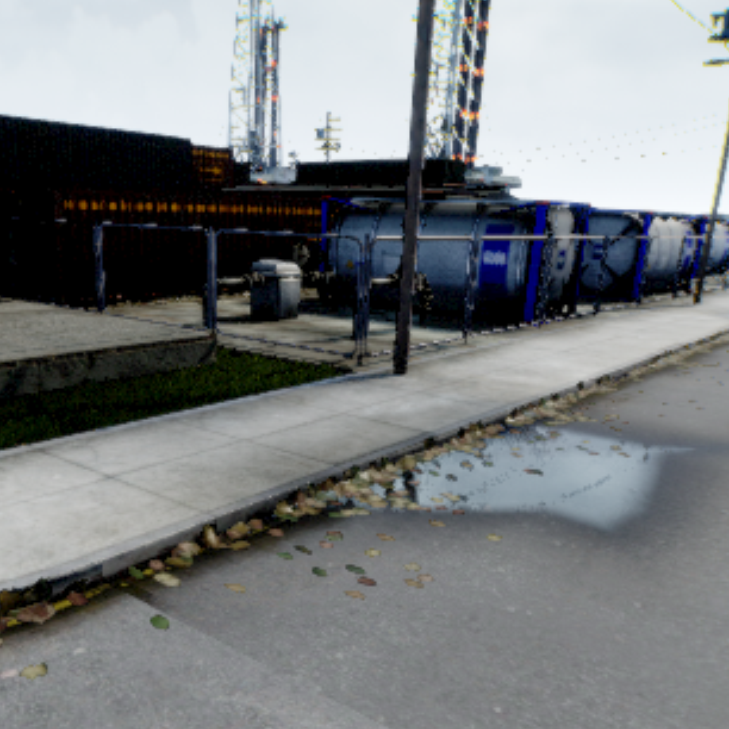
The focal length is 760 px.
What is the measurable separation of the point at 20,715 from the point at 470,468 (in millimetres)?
5836

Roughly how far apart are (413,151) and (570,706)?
9622mm

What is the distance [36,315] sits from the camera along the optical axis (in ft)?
47.7

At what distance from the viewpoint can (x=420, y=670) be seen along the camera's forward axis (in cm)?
461

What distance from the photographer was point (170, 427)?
359 inches

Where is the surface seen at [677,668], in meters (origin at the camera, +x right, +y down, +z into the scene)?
(2.02, 1.98, 4.85)

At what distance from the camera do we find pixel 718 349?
19.0 metres

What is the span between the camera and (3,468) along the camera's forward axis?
7.33 metres

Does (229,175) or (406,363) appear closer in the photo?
(406,363)

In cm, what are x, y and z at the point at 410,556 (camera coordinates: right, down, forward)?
(38, 164, 631)

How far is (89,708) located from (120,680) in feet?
1.01

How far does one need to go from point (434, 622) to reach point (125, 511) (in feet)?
9.53

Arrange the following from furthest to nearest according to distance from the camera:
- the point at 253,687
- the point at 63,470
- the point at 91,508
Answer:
the point at 63,470
the point at 91,508
the point at 253,687

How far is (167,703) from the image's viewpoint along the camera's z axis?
408 cm

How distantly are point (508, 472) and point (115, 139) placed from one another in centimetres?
3394

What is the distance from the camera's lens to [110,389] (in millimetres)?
11231

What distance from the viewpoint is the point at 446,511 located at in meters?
7.42

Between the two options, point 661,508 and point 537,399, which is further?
point 537,399

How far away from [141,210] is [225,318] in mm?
4318

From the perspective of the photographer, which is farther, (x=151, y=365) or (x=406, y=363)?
(x=406, y=363)

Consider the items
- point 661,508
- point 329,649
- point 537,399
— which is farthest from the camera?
point 537,399

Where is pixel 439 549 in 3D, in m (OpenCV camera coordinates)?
(0.63, 1.62, 6.50)

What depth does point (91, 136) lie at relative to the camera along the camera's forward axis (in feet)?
120
